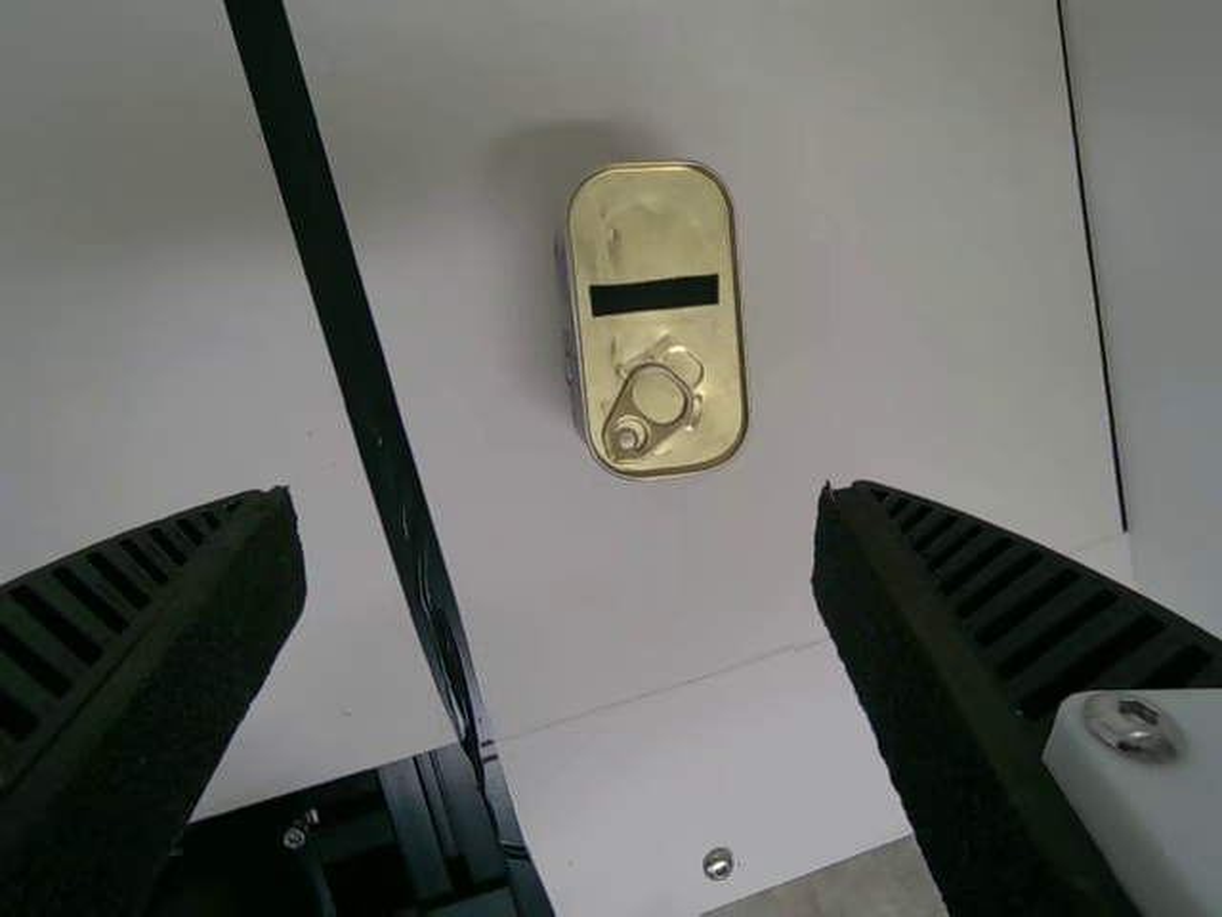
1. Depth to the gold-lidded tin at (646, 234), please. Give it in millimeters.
241 mm
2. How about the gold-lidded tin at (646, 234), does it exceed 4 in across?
no
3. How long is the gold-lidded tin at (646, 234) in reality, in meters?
0.099 m
